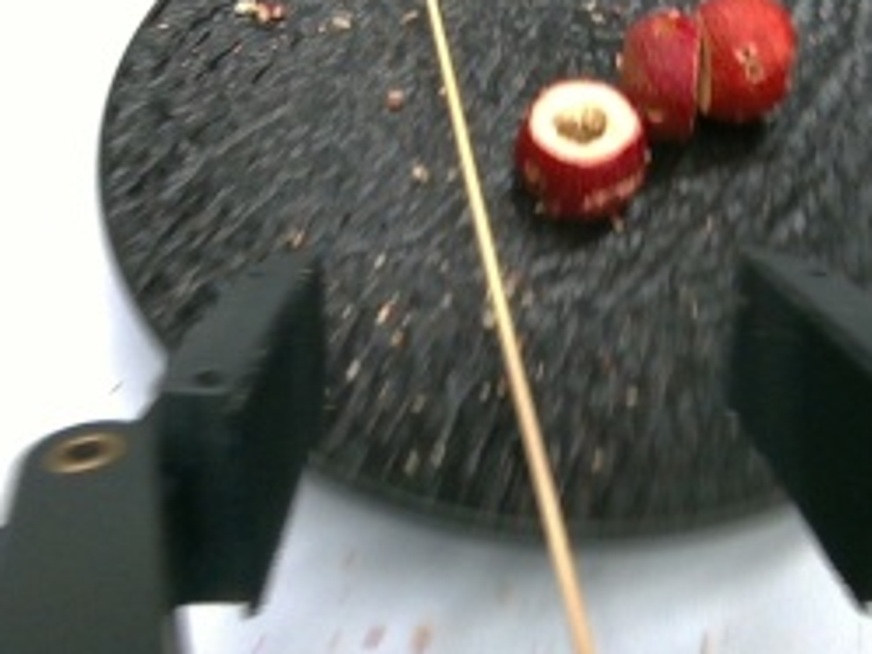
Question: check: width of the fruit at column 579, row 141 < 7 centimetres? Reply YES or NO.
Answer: YES.

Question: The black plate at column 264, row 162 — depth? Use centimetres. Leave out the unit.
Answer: 17.8

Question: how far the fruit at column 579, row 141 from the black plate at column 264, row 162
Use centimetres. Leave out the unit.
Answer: 7.3

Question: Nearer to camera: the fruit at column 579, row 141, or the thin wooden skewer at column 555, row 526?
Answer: thin wooden skewer

